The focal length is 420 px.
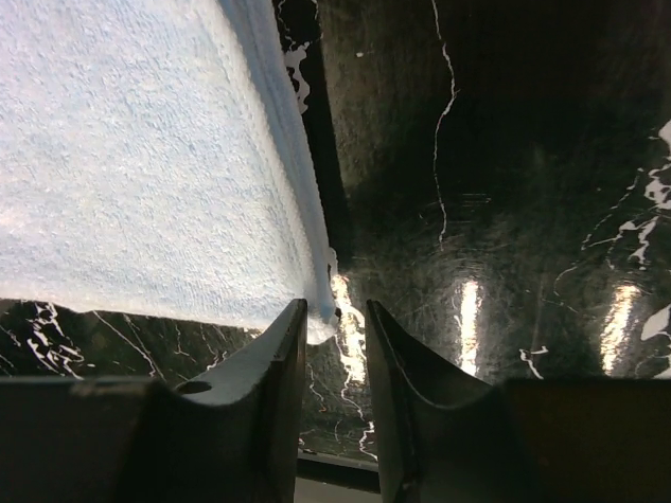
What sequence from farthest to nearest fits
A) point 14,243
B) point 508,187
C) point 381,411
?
point 14,243, point 508,187, point 381,411

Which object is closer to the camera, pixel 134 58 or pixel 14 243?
pixel 134 58

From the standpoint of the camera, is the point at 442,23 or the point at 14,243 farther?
the point at 14,243

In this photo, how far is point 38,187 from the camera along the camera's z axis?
0.169m

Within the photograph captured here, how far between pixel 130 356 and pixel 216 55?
0.691 feet

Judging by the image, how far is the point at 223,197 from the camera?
14.6 cm

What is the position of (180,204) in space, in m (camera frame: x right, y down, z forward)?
(-0.057, -0.017, 0.154)

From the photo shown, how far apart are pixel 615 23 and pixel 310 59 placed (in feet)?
0.256

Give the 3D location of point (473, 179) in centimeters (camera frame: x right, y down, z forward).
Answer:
(4.4, -2.3, 13.1)

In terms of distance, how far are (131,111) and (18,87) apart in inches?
1.71

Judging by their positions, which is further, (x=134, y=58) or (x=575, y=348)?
(x=575, y=348)

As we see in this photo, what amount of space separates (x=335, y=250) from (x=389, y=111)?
59 mm

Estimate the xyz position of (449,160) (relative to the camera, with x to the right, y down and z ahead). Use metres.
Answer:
(0.036, -0.028, 0.129)

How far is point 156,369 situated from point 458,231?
211 millimetres

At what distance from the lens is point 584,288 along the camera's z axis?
14.4cm

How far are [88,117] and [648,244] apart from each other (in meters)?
0.188

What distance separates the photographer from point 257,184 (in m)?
0.138

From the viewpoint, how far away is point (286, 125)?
0.413 ft

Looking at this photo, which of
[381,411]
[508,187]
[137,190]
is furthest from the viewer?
[137,190]

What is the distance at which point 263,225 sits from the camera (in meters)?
0.148

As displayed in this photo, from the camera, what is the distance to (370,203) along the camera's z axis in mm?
146

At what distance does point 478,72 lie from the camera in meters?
0.112

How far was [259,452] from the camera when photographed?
67mm
